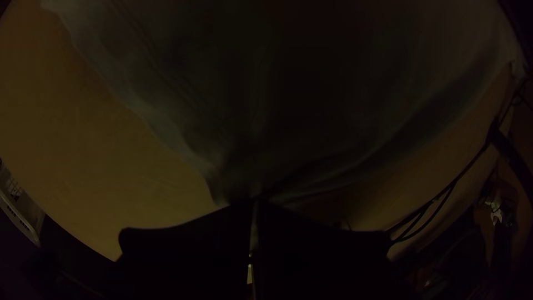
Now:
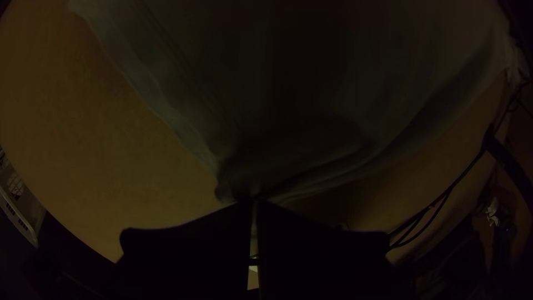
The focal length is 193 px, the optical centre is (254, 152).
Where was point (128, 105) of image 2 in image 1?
[101, 100]
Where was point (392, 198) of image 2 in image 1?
[395, 192]
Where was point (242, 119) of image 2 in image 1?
[219, 107]
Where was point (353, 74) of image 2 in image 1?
[352, 52]
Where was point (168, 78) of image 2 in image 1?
[135, 66]
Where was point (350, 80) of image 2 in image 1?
[348, 59]
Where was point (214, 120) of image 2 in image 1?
[188, 110]
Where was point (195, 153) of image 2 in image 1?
[172, 147]
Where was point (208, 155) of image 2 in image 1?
[185, 150]
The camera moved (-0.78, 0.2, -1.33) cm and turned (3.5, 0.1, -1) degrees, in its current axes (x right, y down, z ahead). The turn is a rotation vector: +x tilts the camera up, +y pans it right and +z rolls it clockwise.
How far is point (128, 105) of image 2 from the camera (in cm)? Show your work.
Match in image 1: (101, 100)
Lens distortion: too large to triangulate
Depth by eye ≈ 8.3 cm
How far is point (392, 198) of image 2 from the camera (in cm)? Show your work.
Match in image 1: (395, 192)
Lens distortion: too large to triangulate
Depth by eye ≈ 14.1 cm
